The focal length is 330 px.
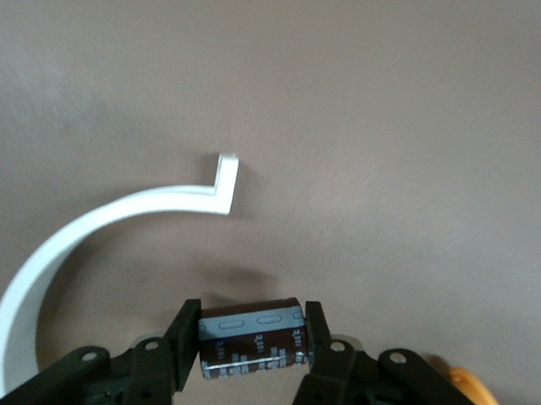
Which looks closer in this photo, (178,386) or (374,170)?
(178,386)

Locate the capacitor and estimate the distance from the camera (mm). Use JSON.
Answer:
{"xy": [251, 342], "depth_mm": 139}

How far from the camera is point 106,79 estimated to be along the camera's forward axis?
0.153 m

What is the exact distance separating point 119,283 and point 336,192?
120 mm

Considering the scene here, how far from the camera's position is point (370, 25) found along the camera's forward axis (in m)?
0.175

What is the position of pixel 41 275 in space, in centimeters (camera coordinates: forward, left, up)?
(13.5, 9.6, -2.9)

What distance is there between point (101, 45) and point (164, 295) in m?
0.124

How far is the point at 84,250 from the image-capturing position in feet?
0.513

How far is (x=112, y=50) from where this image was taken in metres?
0.153

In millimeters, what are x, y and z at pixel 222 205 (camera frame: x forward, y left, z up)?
(146, 22, 0)

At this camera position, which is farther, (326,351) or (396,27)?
(396,27)

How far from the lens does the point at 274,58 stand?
16.7 centimetres

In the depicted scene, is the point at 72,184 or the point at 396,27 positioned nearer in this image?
the point at 72,184

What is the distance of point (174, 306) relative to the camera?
0.548ft

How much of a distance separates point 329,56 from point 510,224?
0.486 ft

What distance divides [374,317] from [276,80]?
142 millimetres

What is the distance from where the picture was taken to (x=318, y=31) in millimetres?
170

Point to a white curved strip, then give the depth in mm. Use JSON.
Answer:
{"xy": [111, 215], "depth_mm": 135}

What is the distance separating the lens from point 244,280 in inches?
6.79
